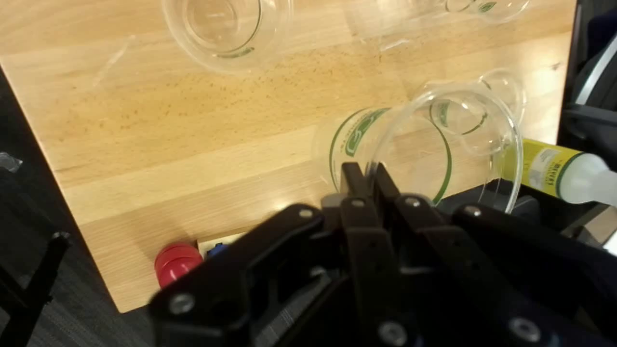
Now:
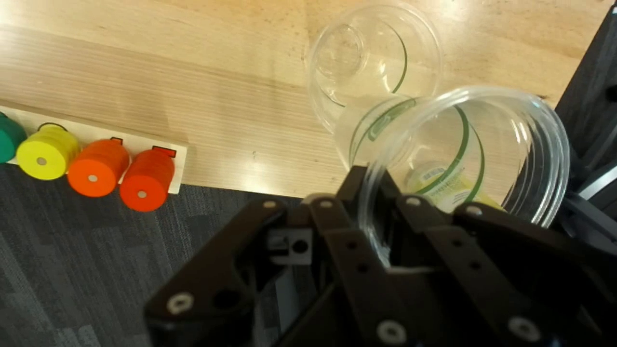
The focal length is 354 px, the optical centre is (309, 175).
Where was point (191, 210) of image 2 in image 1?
hidden
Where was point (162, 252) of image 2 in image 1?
hidden
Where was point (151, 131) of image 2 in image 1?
hidden
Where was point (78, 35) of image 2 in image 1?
[274, 182]
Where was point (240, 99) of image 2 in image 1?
hidden
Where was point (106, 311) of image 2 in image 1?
out of view
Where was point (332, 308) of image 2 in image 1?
on the gripper
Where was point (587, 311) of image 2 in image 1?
on the gripper
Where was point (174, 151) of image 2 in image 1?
hidden
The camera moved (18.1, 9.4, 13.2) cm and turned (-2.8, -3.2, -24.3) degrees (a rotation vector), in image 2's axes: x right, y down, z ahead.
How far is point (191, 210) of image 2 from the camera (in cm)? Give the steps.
In image 1: hidden, so can't triangulate
Depth by eye ≈ 133.0 cm
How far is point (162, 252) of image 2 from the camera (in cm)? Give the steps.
In image 1: hidden, so can't triangulate
Depth by eye ≈ 139.7 cm
